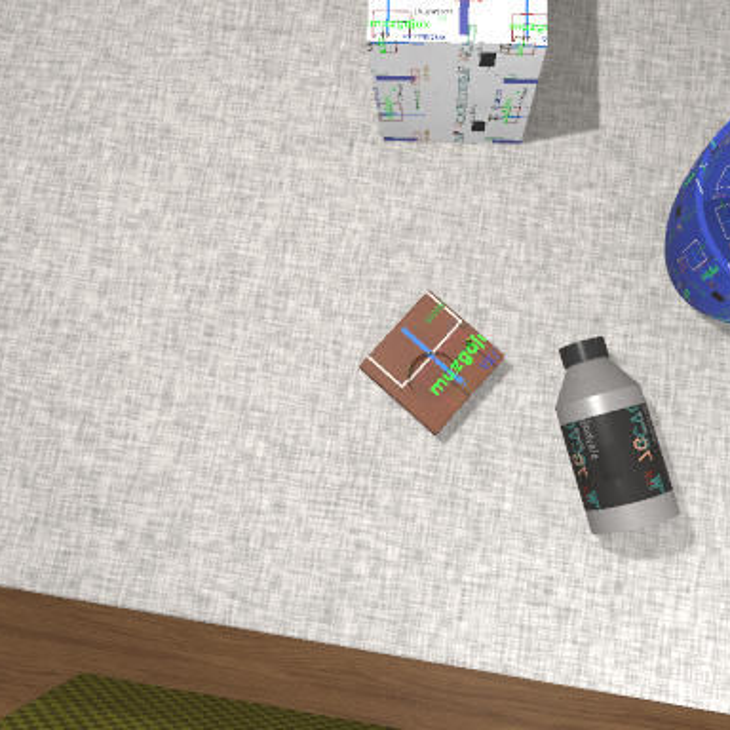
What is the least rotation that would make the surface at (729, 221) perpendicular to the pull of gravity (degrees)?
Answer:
0
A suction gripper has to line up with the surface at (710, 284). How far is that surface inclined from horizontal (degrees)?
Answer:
86
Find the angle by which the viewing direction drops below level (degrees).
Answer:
80
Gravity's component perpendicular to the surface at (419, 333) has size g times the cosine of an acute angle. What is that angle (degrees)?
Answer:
0
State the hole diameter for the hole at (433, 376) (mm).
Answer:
34
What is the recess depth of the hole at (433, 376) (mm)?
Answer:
7
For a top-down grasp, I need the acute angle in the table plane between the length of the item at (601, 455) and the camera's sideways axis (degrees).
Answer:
76
